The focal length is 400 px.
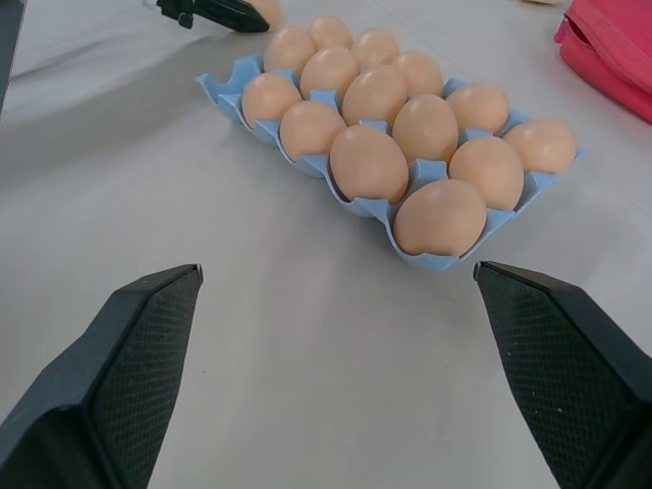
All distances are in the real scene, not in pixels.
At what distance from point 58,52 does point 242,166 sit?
25.1 centimetres

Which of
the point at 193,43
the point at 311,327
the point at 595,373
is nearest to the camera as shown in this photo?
the point at 595,373

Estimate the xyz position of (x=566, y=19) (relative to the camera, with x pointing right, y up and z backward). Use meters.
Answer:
(0.230, 0.209, -0.370)

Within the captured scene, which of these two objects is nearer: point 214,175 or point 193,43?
point 214,175

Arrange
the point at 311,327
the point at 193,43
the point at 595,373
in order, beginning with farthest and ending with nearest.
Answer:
the point at 193,43
the point at 311,327
the point at 595,373

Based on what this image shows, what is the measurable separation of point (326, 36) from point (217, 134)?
116mm

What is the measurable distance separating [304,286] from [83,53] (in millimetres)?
332

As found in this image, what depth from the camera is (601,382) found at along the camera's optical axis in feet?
0.20

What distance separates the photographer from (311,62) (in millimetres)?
275

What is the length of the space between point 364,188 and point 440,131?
62 millimetres

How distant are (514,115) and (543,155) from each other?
0.149ft

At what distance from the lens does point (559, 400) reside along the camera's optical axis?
0.225ft

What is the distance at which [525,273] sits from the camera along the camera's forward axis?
0.09 meters

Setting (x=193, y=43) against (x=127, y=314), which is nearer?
(x=127, y=314)

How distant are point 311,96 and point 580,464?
9.60 inches

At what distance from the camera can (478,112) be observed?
0.824 feet

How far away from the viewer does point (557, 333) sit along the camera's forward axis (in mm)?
70

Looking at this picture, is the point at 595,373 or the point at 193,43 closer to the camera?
the point at 595,373

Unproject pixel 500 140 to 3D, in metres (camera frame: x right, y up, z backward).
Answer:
(0.102, 0.059, -0.225)

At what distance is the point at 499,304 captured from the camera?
0.09 meters

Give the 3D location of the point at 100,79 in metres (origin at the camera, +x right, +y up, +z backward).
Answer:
(-0.187, 0.140, -0.339)

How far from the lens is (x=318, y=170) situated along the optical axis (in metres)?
0.23

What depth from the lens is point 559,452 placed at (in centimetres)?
6.9
